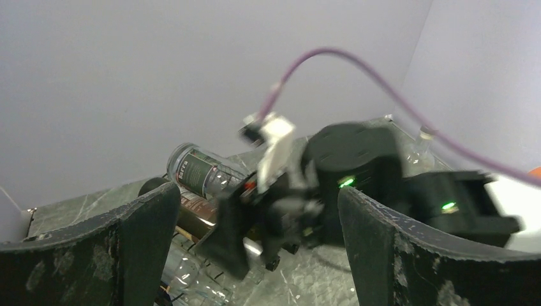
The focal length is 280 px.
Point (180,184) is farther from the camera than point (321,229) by 11.8 inches.
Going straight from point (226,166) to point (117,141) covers 12.7 inches.
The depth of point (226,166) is 21.7 inches.
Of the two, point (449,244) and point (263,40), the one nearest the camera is point (449,244).
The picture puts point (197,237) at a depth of 18.4 inches.
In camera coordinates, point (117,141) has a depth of 26.7 inches.
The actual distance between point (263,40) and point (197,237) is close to 18.9 inches.
